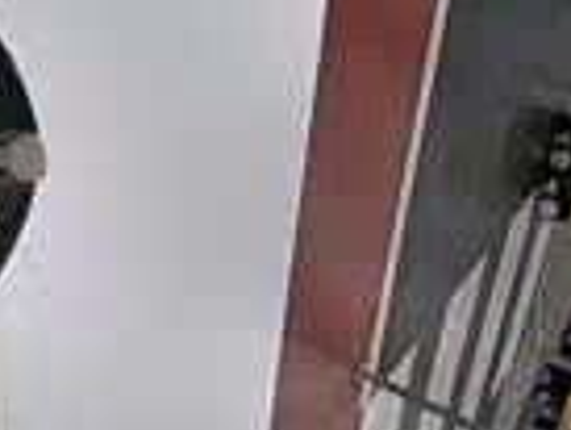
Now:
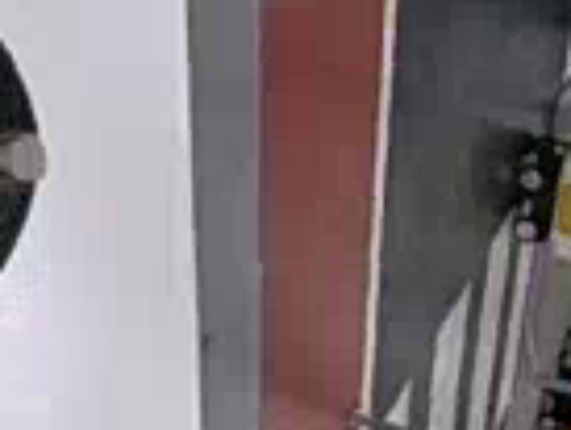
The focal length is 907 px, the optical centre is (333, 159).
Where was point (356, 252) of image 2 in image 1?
[382, 213]
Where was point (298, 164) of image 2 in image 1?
[338, 123]
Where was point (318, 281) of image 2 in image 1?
[343, 238]
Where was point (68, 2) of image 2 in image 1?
[229, 36]
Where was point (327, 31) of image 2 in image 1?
out of view
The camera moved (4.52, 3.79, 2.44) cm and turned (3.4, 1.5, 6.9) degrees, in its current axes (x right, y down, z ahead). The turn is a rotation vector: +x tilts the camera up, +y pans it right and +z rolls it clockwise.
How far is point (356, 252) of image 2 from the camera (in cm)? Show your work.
Match in image 1: (382, 213)
Lens distortion: small
Corrected for the turn = (382, 213) rotated by (-3.4, -1.5, -6.9) degrees = (368, 262)
Disparity in x = 368 − 356 = 12 px
Pixels from centre = 368 − 333 = 35 px
Depth = (focal length × move right − pixels from centre × move ahead) / disparity = (907 × 4.52 − 35 × 2.44) / 12 = (4099.64 − 85.4) / 12 = 4014.24 / 12 = 334.5 cm
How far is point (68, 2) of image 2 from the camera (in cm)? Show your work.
Match in image 1: (229, 36)
Lens distortion: small
Corrected for the turn = (229, 36) rotated by (-3.4, -1.5, -6.9) degrees = (195, 105)
Disparity in x = 195 − 68 = 127 px
Pixels from centre = 195 − 333 = -138 px
Depth = (focal length × move right − pixels from centre × move ahead) / disparity = (907 × 4.52 − (-138) × 2.44) / 127 = (4099.64 − (-336.72)) / 127 = 4436.36 / 127 = 34.9 cm
